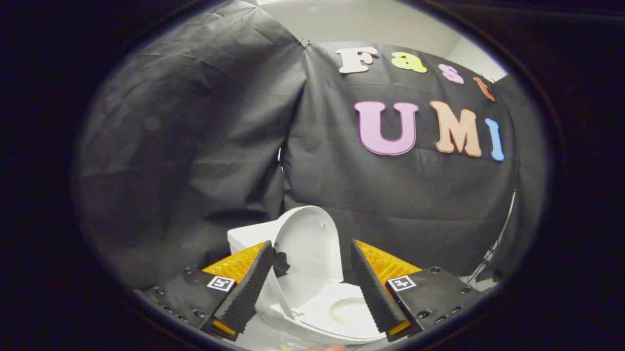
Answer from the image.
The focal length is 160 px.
Seen from the camera, the surface at (244, 100) lies further off than the small square marker at (221, 283) by about 465 millimetres.
Of the small white toilet at (298, 272) and the tank at (246, 238), the one in front from the camera's view is the tank.
The toilet lid at (308, 248) is at a depth of 472 millimetres.
